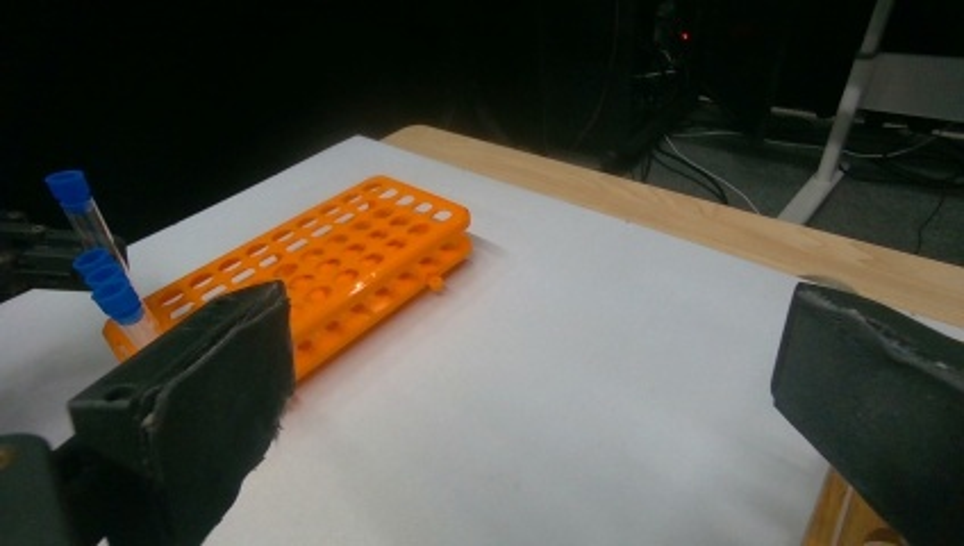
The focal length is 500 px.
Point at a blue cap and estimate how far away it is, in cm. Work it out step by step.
Location: (114, 296)
Edges: (105, 283), (134, 321)
Apparent span = √((134 - 105)² + (321 - 283)²) = 48 px
Real span ≈ 2.2 cm
Distance from the camera = focal length · real span / apparent span = 500 · 2.2 / 48 = 22.9 cm
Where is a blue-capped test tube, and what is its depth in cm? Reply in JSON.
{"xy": [69, 187], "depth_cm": 25.5}
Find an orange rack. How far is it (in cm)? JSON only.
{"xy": [369, 246], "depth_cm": 36.3}
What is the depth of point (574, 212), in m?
0.450
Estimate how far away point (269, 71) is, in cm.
112.1
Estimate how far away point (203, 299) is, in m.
0.344
